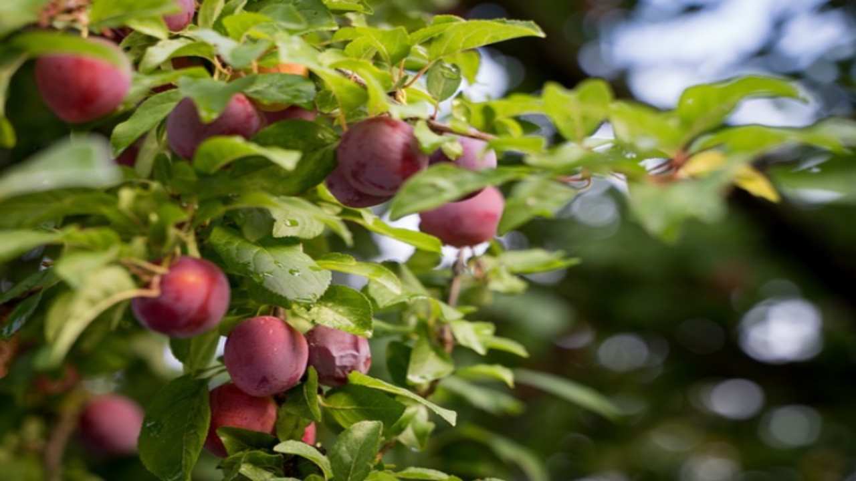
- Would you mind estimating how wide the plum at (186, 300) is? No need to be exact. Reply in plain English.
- About 0.04 m across.
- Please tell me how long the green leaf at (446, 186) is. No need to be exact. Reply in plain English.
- My estimate is 0.06 m.
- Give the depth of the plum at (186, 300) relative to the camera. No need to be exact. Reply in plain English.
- I'd say 0.61 m.
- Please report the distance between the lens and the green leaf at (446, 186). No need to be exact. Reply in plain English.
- I'd say 0.61 m.
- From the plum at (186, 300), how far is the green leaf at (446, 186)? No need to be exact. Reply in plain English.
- Close to 0.12 m.
